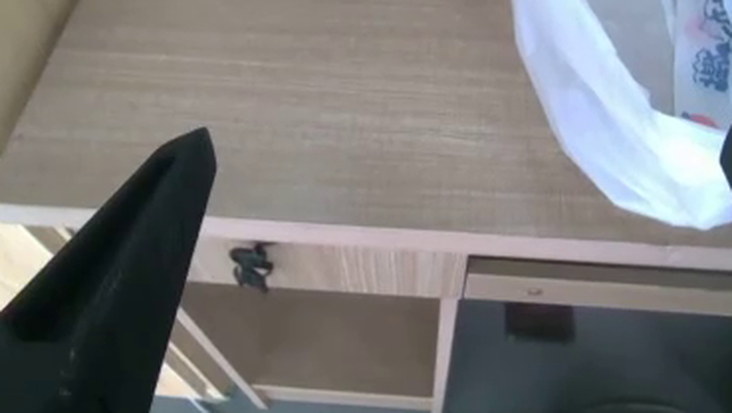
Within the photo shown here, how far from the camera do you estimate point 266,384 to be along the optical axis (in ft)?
3.132

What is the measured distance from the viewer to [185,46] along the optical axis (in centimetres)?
48.6

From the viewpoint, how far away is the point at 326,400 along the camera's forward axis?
1.008 meters

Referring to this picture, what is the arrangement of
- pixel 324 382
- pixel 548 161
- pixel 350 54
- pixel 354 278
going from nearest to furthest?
1. pixel 548 161
2. pixel 350 54
3. pixel 354 278
4. pixel 324 382

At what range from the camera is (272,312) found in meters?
0.996

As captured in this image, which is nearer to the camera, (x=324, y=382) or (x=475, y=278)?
(x=475, y=278)

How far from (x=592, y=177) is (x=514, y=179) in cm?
5.2

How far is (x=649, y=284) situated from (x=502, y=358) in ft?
2.054

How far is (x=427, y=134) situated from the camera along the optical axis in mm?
435

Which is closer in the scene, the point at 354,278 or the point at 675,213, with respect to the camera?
the point at 675,213

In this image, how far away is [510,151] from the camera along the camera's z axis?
0.425m

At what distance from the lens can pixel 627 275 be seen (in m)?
0.478

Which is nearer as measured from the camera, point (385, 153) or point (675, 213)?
point (675, 213)

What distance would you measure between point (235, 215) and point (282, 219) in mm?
30

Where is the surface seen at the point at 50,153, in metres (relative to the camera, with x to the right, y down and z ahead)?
(-0.208, -0.035, 0.443)

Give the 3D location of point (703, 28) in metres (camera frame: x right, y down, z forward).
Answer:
(0.250, -0.131, 0.461)

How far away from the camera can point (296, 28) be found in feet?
1.608

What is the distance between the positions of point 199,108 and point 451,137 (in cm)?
17.4

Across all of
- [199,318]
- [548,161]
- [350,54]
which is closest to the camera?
[548,161]

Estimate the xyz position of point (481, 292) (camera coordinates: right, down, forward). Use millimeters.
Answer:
(94, 70, 524)

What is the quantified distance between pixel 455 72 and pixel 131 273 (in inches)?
15.57

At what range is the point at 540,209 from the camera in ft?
1.315

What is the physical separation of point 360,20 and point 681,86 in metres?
0.238
